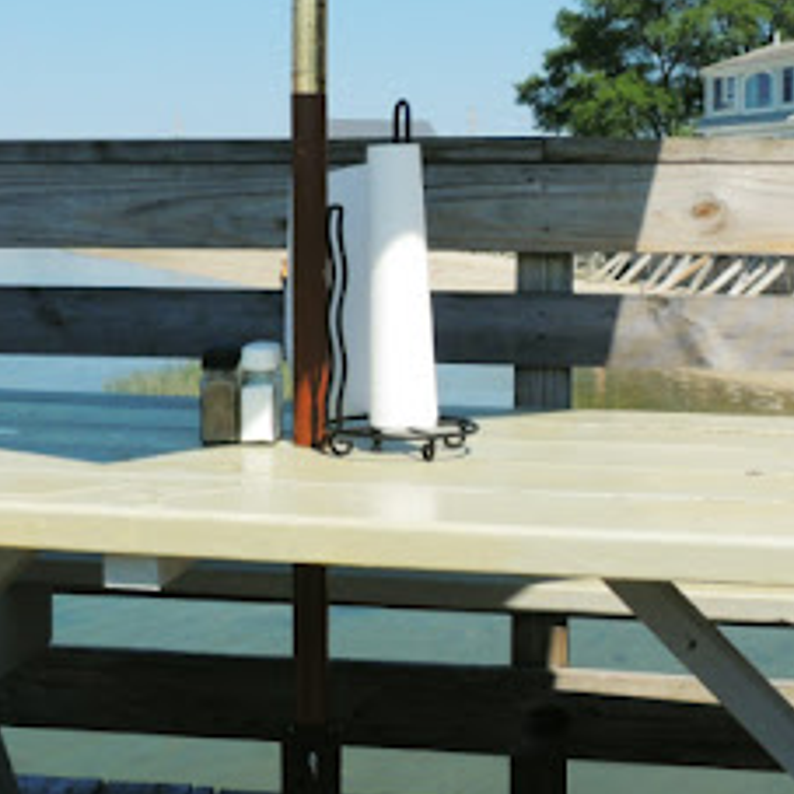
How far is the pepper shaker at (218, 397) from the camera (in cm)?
210.7
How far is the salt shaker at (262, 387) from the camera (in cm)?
208.4
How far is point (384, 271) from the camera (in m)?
1.99
